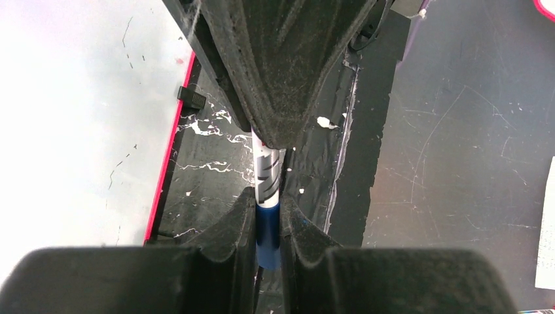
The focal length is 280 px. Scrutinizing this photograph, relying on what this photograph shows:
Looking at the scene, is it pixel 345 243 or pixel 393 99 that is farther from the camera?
pixel 393 99

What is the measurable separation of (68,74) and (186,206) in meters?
0.169

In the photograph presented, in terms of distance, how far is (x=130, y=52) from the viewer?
224mm

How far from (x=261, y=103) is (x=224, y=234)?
0.134 ft

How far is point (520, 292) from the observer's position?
1.429 feet

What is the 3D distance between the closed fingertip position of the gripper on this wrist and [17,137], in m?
0.155

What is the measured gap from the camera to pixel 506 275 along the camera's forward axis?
1.409 ft

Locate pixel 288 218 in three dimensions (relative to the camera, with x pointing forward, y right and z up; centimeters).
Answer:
(10.2, 0.6, -2.1)

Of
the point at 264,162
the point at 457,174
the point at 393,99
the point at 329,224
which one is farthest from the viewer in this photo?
the point at 457,174

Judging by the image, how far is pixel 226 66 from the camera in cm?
7.5

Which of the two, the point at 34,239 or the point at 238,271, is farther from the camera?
the point at 34,239

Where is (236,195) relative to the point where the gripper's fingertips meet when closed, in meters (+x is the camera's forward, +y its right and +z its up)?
(0.174, -0.039, -0.023)

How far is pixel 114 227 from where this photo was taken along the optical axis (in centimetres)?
23.9

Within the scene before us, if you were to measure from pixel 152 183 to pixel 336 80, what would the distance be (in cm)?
25.1

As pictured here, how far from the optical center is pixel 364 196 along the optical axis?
36.6 cm

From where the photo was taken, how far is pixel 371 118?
37.3 centimetres

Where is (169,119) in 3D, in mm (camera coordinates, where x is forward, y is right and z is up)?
(272, -99, 39)

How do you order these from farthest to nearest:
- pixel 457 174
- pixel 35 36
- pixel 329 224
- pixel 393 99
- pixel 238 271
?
pixel 457 174
pixel 393 99
pixel 329 224
pixel 35 36
pixel 238 271

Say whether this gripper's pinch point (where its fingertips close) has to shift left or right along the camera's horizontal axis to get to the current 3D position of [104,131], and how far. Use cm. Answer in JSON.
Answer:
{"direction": "left", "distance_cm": 12.7}

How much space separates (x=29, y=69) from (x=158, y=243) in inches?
7.45

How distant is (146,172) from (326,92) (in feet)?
0.761

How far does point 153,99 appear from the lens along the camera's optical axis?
0.251m

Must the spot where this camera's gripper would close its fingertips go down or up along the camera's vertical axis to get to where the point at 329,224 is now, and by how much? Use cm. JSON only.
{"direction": "down", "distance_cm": 6.2}

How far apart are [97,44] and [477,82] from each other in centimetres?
49.1

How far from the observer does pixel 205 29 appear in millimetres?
74

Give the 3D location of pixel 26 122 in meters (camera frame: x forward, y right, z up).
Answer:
(0.170, -0.150, 0.023)

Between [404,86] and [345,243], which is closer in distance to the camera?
[345,243]
